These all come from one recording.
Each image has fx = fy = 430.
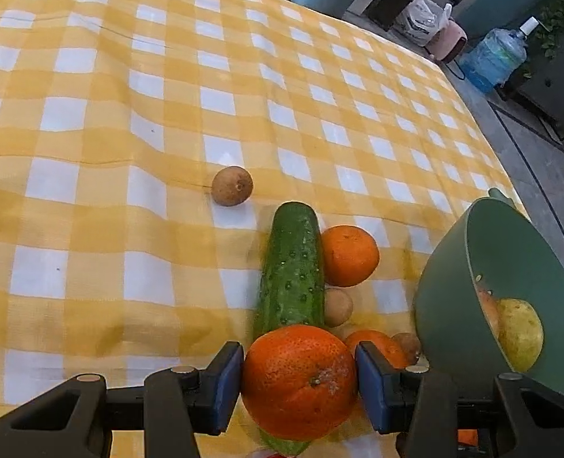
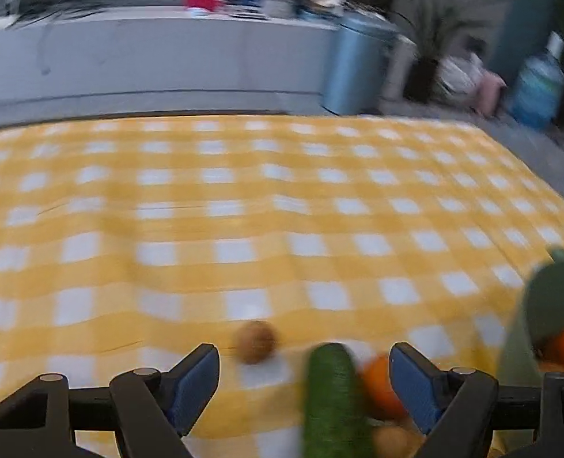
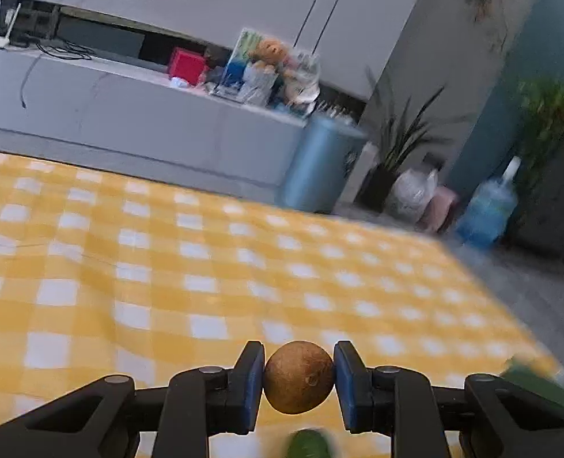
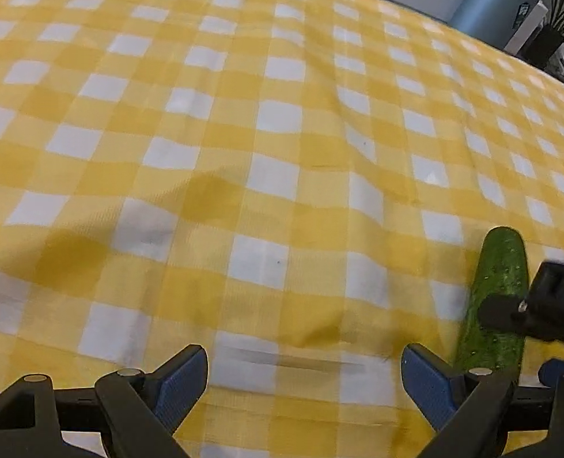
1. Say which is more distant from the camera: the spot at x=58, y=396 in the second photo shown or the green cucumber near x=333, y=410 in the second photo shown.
green cucumber near x=333, y=410 in the second photo shown
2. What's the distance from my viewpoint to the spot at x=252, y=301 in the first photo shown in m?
0.258
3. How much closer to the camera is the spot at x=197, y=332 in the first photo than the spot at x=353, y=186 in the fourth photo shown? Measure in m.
0.034
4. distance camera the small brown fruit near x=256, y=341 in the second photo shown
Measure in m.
0.252
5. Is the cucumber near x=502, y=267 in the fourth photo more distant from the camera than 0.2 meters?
Yes
